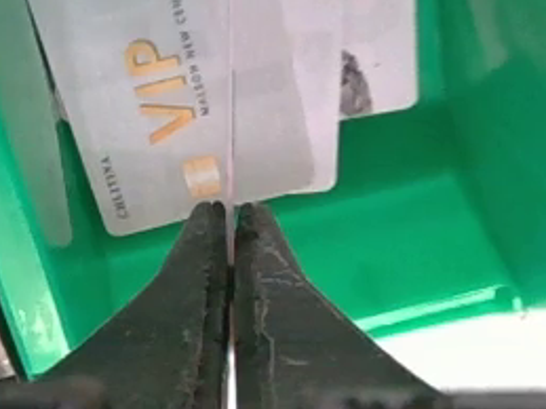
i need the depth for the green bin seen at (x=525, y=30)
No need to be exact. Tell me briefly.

The green bin seen at (x=525, y=30) is at a depth of 0.18 m.

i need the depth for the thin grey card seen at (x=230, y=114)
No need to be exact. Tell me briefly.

The thin grey card seen at (x=230, y=114) is at a depth of 0.22 m.

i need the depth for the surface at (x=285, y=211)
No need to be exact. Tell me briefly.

The surface at (x=285, y=211) is at a depth of 0.24 m.

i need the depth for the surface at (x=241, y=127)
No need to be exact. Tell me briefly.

The surface at (x=241, y=127) is at a depth of 0.22 m.

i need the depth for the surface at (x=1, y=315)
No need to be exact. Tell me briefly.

The surface at (x=1, y=315) is at a depth of 0.17 m.

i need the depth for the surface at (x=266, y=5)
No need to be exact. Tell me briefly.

The surface at (x=266, y=5) is at a depth of 0.21 m.

